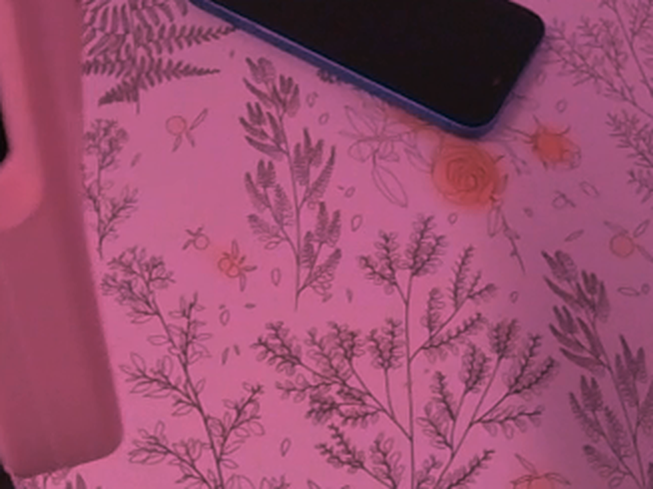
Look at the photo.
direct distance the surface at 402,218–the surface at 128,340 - 10.9 centimeters
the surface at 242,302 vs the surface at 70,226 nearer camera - the surface at 70,226
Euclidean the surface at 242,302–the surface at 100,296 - 5.0 centimeters
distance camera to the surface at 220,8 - 35.6 centimeters
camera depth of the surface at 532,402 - 30.1 centimeters
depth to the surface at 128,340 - 30.3 centimeters
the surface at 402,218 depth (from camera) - 32.7 centimeters
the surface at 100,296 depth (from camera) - 30.9 centimeters
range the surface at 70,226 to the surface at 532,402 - 25.4 centimeters
